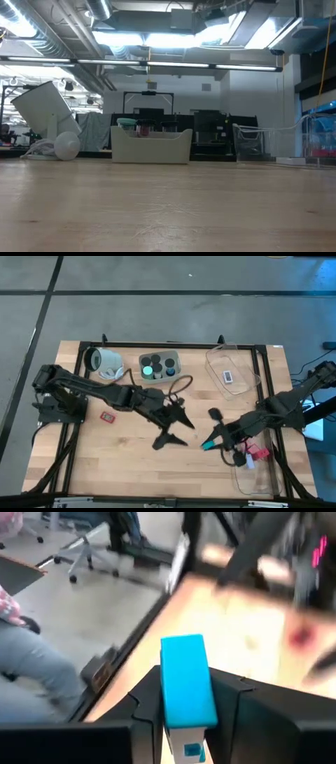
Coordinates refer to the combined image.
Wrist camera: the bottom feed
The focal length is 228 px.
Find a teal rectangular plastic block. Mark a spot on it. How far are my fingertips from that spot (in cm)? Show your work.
Where the fingertips would meet: pixel (181, 676), depth ≈ 10.9 cm
Teal rectangular plastic block: pixel (186, 695), depth ≈ 7.6 cm
Forward = object depth − fingertip depth = 7.6 − 10.9 = -3.3 cm
Right of the fingertips ≈ -0.2 cm
Down from the fingertips ≈ 0.1 cm
Straight-line distance = √(forward² + right² + down²) = √((-3.3)² + (-0.2)² + 0.1²) = 3.3 cm
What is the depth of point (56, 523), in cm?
168.2
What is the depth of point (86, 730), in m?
0.035
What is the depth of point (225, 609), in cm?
58.0
